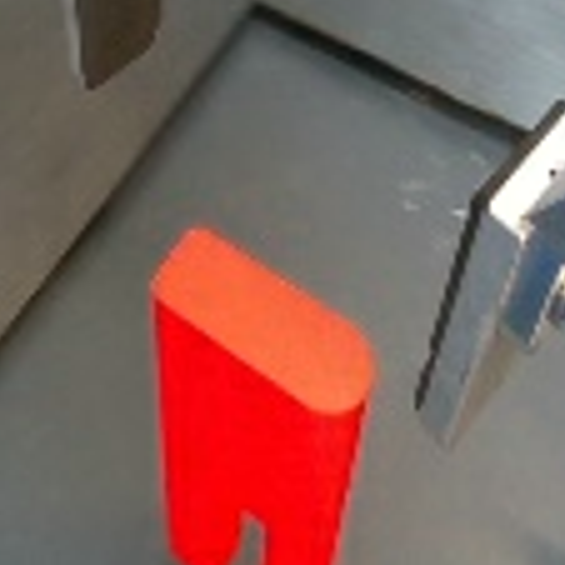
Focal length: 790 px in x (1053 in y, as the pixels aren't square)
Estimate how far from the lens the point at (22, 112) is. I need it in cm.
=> About 29.7 cm from the camera.
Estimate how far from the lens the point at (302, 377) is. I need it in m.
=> Maybe 0.170 m.
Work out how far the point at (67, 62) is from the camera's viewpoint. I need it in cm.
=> Somewhere near 31.4 cm.
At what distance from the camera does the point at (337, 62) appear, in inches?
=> Maybe 15.3 in.
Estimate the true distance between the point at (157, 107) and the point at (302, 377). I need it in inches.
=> Around 7.8 in.
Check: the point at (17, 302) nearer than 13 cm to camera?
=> No.
